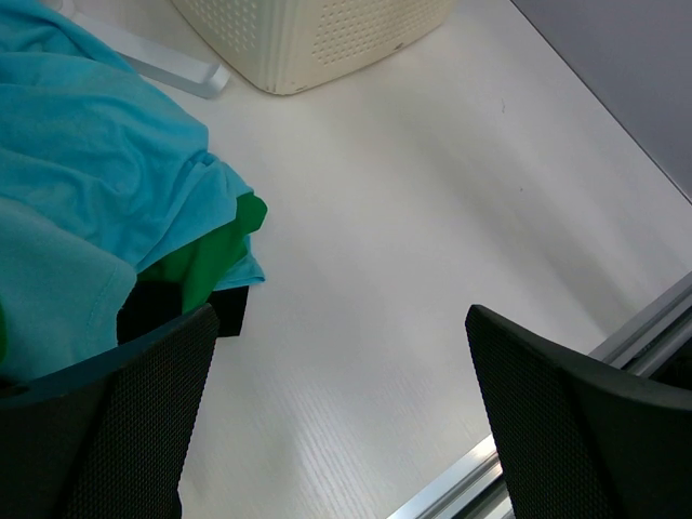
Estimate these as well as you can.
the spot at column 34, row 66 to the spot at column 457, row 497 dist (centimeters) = 47
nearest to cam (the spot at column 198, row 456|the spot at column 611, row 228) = spot at column 198, row 456
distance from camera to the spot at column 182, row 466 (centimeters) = 12
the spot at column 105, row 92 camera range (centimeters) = 30
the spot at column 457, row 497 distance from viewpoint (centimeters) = 34
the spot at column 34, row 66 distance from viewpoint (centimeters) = 32
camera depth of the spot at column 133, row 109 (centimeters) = 29
